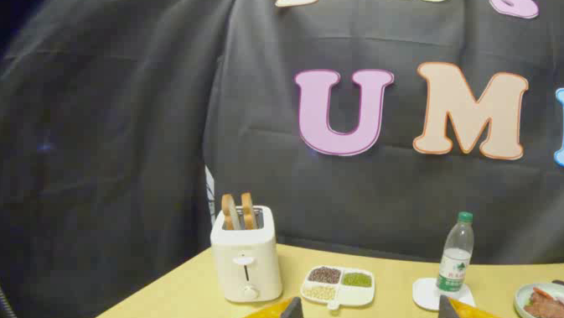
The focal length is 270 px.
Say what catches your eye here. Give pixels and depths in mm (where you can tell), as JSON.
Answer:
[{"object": "water bottle", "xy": [457, 254]}, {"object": "white toaster", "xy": [245, 254], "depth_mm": 456}]

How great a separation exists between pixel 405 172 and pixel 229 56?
74.4 cm

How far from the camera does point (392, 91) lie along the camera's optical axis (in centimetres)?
72.5

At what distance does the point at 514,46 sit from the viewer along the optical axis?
21.83 inches

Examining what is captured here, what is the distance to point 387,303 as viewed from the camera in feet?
1.467

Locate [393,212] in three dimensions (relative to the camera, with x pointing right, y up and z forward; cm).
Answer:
(32.2, -18.0, 74.0)

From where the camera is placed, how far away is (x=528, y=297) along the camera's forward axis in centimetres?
33.8

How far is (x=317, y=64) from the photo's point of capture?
812 millimetres

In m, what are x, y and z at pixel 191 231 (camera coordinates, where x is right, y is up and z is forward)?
(-0.342, -0.276, 0.926)

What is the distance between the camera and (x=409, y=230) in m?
0.722

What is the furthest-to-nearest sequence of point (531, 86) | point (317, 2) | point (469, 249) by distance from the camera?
1. point (317, 2)
2. point (531, 86)
3. point (469, 249)

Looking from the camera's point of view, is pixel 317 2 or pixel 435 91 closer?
pixel 435 91

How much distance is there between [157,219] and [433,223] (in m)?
0.881

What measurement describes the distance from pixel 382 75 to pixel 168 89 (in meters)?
0.673

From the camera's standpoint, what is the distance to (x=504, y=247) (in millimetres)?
588

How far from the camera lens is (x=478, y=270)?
0.522 metres

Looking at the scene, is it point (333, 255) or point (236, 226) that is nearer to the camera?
point (236, 226)

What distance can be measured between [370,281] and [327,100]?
0.585 meters
